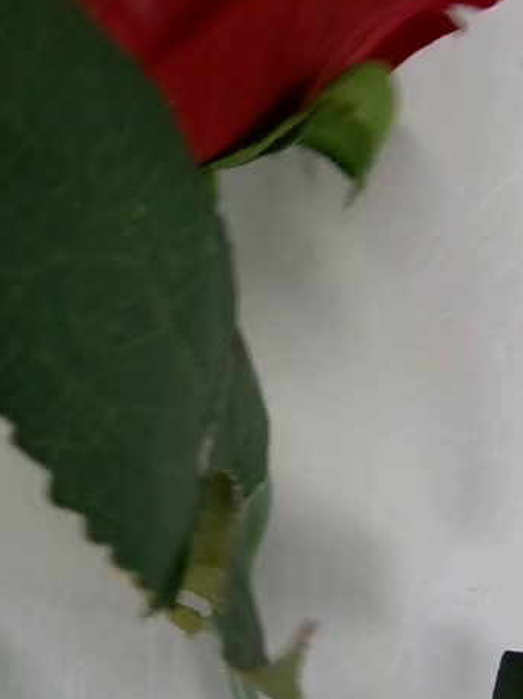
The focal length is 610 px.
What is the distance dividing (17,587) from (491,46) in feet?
0.439

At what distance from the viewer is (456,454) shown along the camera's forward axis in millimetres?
118

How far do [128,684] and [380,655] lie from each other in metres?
0.055

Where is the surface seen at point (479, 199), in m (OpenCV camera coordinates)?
(0.037, -0.026, 0.108)

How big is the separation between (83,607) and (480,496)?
0.084 metres

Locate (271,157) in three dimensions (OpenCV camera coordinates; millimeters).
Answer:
(2, -33, 105)

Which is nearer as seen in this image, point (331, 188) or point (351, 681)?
point (331, 188)

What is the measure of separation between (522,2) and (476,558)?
3.92 inches

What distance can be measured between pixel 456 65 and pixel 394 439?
66mm

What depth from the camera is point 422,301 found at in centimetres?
11.2

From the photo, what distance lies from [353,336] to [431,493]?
3.5 centimetres

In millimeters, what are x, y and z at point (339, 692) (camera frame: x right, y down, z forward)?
(17, 74, 129)

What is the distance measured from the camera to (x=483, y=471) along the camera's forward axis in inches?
4.69

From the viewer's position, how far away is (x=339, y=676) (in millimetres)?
128

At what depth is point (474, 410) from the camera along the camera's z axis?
0.116 meters

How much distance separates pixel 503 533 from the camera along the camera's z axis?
0.122 metres

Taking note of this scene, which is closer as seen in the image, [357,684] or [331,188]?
[331,188]

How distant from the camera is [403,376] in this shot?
0.114 m

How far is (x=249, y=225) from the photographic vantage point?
0.108 m

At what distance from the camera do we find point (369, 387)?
115mm
